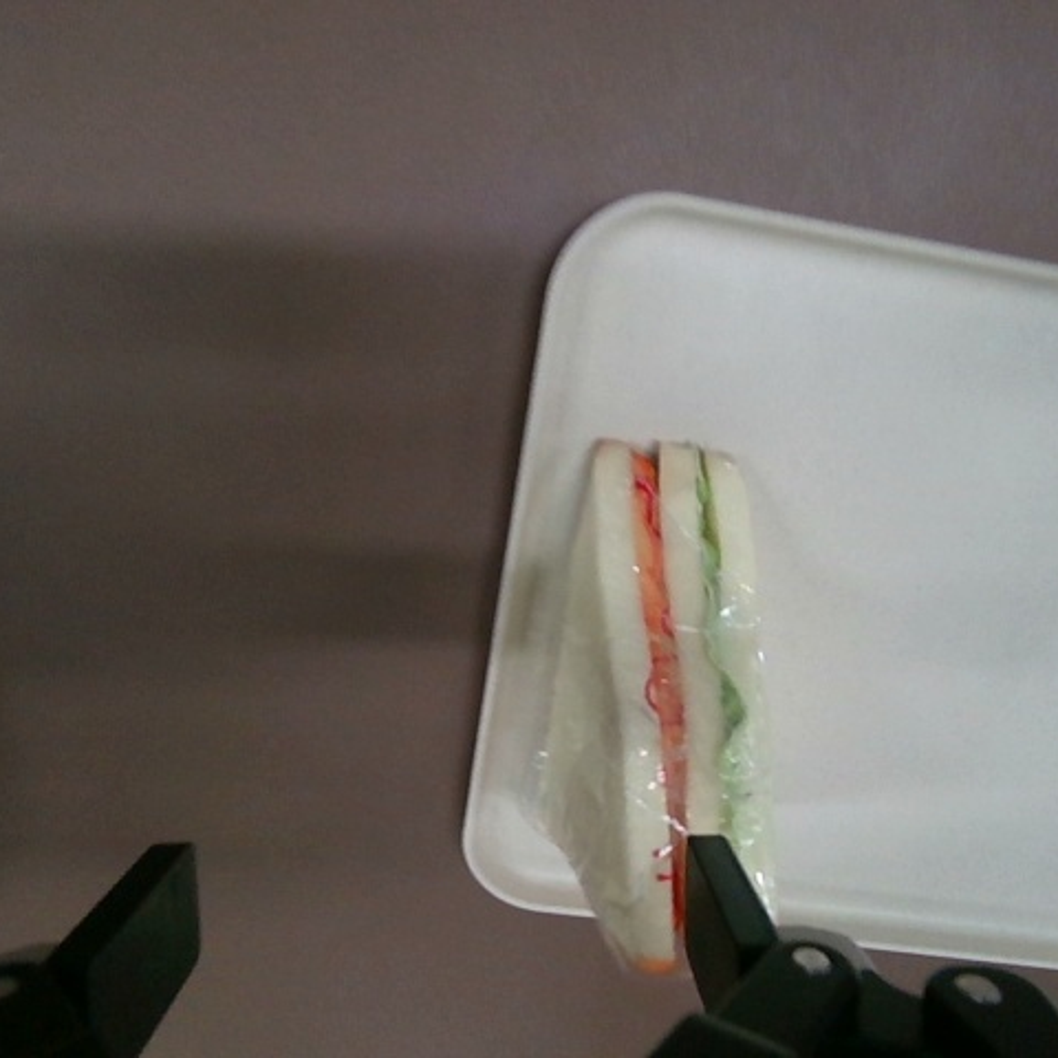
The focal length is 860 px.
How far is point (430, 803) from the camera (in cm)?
33.2
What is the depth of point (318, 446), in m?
0.280
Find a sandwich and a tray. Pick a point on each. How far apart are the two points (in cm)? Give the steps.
Sandwich: at (655, 739), depth ≈ 22.9 cm
Tray: at (999, 452), depth ≈ 28.3 cm
Difference across the image ≈ 14.6 cm
Depth difference = 28.3 - 22.9 = 5.4 cm
Total distance = sqrt(difference across the image^2 + depth difference^2) = sqrt(14.6^2 + 5.4^2) = 15.6 cm
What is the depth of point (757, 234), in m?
0.256
